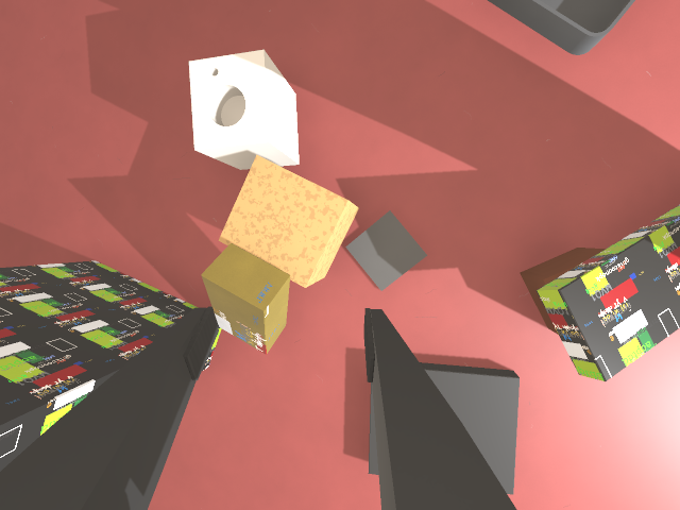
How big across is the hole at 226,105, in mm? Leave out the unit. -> 29
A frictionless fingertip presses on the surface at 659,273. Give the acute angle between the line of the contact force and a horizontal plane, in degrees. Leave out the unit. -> 67
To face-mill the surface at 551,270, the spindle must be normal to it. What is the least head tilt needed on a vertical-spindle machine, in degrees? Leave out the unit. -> 89
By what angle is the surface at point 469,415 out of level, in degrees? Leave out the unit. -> 0
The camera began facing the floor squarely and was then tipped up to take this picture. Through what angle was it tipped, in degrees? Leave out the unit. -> 11
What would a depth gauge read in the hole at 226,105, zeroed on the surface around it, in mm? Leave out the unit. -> 17
